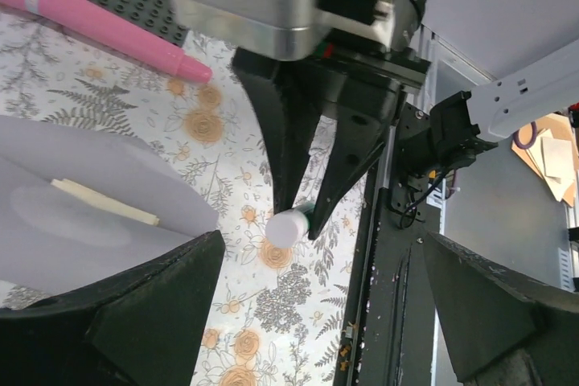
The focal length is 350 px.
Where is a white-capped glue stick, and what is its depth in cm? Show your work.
Pixel: (287, 227)
Edge pixels: (266, 237), (308, 221)
Size in pixels = sqrt((308 - 266)^2 + (237 - 221)^2) = 45 px
Real size: about 2.6 cm
Depth = focal length * real size / size in pixels = 350 * 2.6 / 45 = 20.2 cm
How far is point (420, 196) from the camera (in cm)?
54.7
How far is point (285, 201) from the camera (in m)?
0.216
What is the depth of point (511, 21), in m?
0.657
